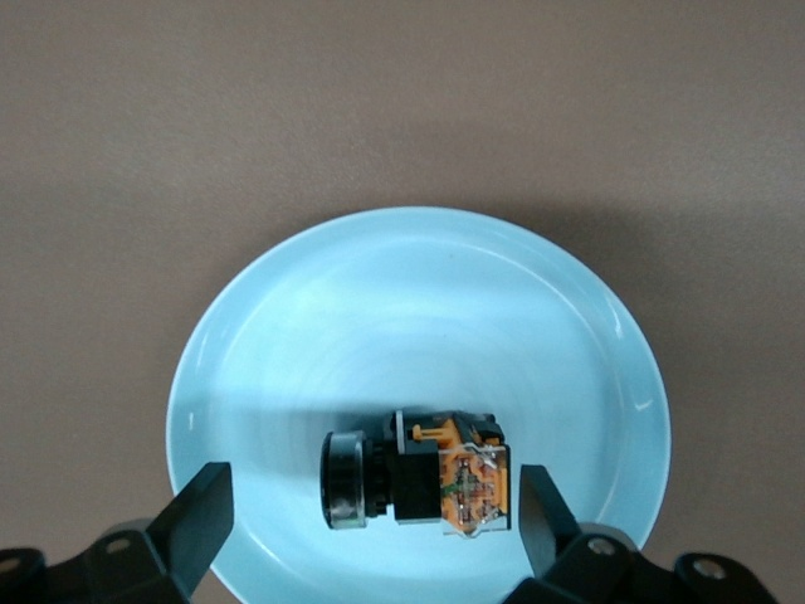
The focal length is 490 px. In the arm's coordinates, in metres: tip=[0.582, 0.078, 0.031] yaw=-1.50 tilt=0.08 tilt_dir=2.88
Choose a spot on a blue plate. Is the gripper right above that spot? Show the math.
Blue plate: at (381, 311)
Where the gripper would land: (378, 477)
Offset right in the picture ≈ 0.001 m
Offset up in the picture ≈ 0.056 m
Picture right, in the arm's axes = (cos(yaw), sin(yaw)) = (cos(-1.50), sin(-1.50)) = (0.071, -0.997)
Picture up, in the arm's axes = (-sin(yaw), cos(yaw)) = (0.997, 0.071)
Move = offset right * picture right + offset up * picture up = 0.001 * (0.071, -0.997) + 0.056 * (0.997, 0.071) = (0.056, 0.003) m
Goal = tip + move = (0.582, 0.078) + (0.056, 0.003) = (0.638, 0.081) m
Distance to move = sqrt(0.056^2 + 0.003^2) = 0.056 m
Lined up (within 0.02 m)? 0.056 >= 0.02, so no
